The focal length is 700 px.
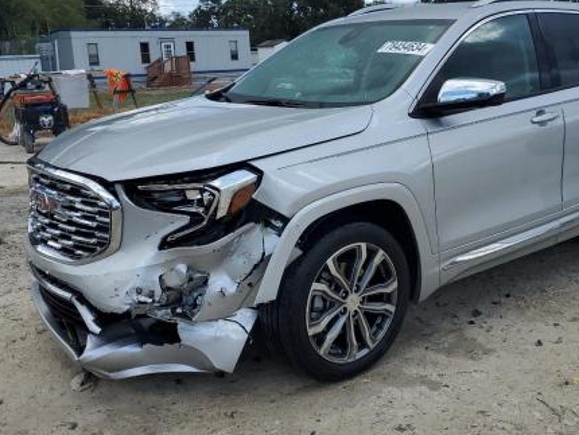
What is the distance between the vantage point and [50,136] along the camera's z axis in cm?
1402

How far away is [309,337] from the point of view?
3231mm

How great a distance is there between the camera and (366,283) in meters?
3.41

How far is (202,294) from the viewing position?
10.0 ft

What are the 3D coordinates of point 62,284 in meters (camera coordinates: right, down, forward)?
(-1.06, 0.32, 3.38)

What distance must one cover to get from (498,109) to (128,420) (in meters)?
2.54

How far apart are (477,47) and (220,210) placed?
1.88 m

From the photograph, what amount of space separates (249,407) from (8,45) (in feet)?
141

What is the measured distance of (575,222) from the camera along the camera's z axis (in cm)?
441

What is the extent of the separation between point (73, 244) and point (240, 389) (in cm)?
106

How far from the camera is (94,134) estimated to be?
3646 millimetres

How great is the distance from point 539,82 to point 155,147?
2.39 m

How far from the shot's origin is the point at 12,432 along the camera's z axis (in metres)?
3.31

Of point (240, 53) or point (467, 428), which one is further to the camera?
point (240, 53)

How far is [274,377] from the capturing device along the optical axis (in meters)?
3.61

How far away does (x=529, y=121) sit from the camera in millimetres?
3996

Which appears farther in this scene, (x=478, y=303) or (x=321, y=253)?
(x=478, y=303)

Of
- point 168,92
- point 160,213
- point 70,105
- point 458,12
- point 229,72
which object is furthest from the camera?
point 229,72

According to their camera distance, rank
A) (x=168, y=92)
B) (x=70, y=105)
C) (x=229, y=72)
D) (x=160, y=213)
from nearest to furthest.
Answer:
(x=160, y=213)
(x=70, y=105)
(x=168, y=92)
(x=229, y=72)

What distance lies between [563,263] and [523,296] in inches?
31.6

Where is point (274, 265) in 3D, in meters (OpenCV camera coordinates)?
(-0.07, 0.21, 3.07)

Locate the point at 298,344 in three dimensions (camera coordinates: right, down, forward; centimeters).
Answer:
(4, 58, 321)

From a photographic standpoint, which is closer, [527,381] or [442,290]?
[527,381]
